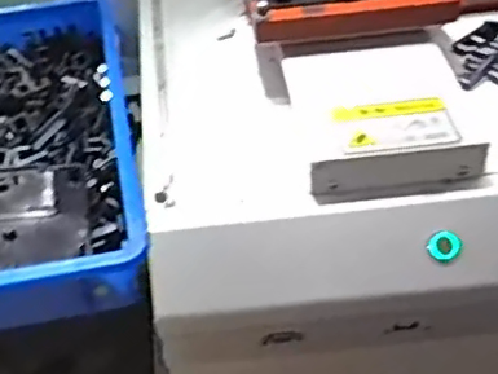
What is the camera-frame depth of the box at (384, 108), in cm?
55.8
